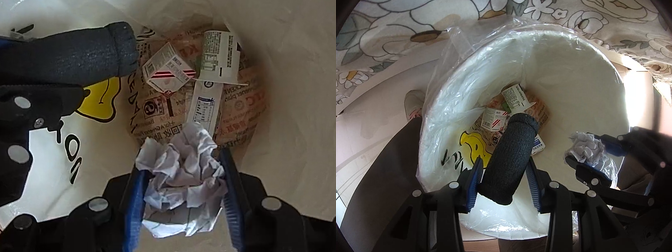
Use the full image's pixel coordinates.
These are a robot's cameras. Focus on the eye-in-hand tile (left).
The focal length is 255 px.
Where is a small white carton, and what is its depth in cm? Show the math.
Location: (168, 72)
Edge pixels: (152, 55), (181, 88)
Apparent size = sqrt((181 - 152)^2 + (88 - 55)^2) = 44 px
Actual size: about 5.9 cm
Distance from the camera = focal length * actual size / apparent size = 255 * 5.9 / 44 = 34.2 cm
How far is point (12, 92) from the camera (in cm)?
8.7
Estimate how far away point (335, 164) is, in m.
0.113
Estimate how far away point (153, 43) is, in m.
0.335
